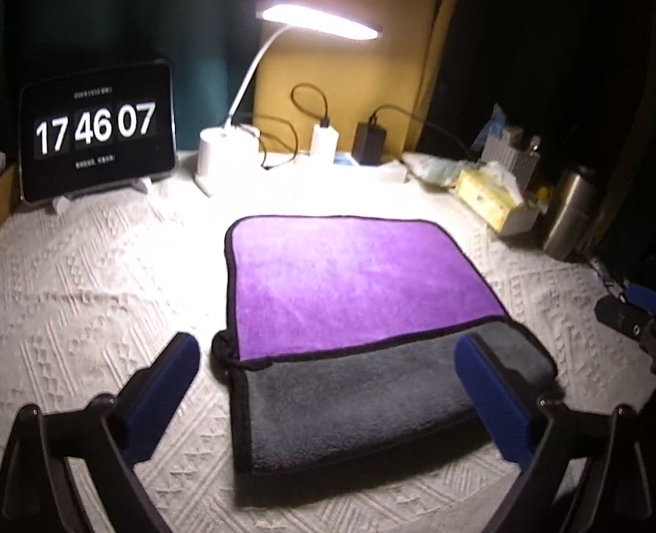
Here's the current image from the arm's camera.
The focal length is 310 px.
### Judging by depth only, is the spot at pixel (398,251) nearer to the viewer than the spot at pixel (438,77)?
yes

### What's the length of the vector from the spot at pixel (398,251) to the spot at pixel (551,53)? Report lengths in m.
The distance of the spot at pixel (398,251) from the spot at pixel (551,53) is about 0.659 m.

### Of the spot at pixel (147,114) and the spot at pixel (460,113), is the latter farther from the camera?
yes

